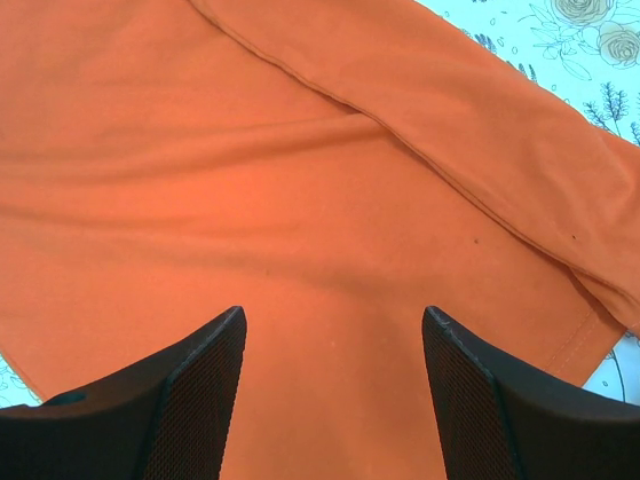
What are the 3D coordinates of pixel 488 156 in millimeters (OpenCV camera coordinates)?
(100, -50, 265)

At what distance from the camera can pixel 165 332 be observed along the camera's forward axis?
267 millimetres

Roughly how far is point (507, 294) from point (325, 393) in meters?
0.115

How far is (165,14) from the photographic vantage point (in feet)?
1.066

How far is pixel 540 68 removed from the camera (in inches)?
10.85

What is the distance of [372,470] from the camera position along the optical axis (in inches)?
9.14

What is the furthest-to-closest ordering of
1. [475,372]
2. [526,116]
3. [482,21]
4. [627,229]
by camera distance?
1. [482,21]
2. [526,116]
3. [627,229]
4. [475,372]

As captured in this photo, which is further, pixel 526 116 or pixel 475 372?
pixel 526 116

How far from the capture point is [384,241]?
26.2 centimetres

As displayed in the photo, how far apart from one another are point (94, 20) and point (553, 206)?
1.101 feet

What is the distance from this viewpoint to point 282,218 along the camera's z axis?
27.5 cm

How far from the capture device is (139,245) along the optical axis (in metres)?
0.284

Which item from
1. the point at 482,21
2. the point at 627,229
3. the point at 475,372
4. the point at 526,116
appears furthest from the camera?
the point at 482,21

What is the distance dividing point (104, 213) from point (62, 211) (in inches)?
1.20

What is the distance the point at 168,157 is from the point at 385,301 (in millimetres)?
166

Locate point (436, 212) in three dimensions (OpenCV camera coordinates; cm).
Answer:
(6.8, -1.6, 26.1)

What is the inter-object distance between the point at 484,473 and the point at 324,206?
20.1cm

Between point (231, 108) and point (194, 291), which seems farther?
point (231, 108)

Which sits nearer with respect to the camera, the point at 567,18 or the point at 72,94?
the point at 567,18

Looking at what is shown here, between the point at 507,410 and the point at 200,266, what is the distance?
22.6cm

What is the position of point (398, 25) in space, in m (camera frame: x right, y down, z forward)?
(0.051, -0.139, 0.295)

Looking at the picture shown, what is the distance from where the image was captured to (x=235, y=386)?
0.134 metres

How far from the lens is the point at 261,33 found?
305 mm
